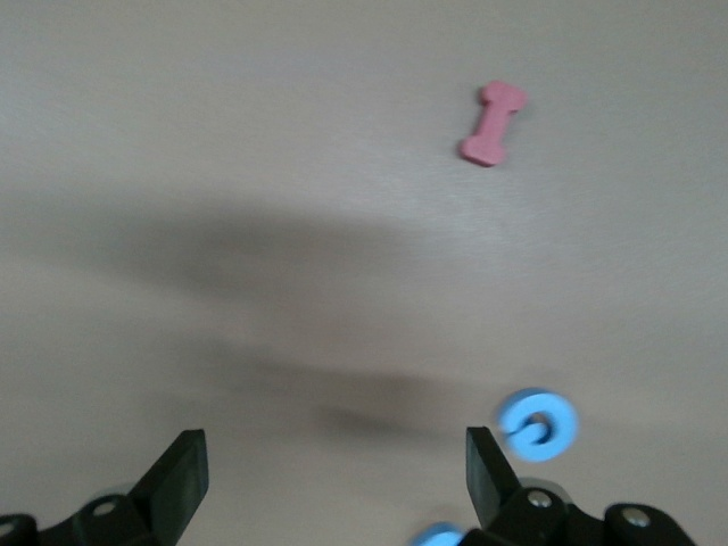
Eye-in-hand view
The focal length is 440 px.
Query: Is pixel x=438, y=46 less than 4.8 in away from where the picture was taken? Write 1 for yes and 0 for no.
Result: 0
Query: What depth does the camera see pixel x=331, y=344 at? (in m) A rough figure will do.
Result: 0.20 m
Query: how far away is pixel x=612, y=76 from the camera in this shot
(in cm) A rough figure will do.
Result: 19 cm
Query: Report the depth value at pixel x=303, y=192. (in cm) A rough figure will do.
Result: 19 cm
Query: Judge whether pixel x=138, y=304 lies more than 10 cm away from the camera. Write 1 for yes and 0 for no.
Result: 1
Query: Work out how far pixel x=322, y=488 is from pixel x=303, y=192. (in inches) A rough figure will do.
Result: 5 in
